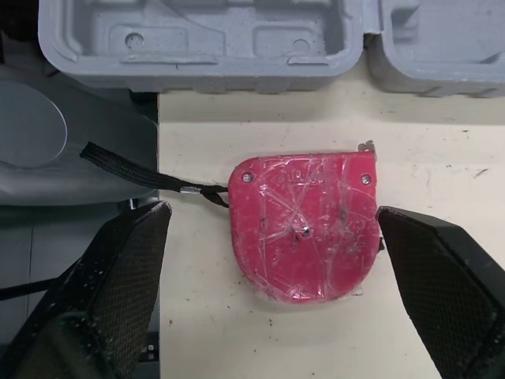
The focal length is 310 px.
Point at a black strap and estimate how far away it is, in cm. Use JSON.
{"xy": [116, 165], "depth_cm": 12.5}
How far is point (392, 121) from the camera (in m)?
0.138
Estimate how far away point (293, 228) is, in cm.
11.2
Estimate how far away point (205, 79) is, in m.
0.114
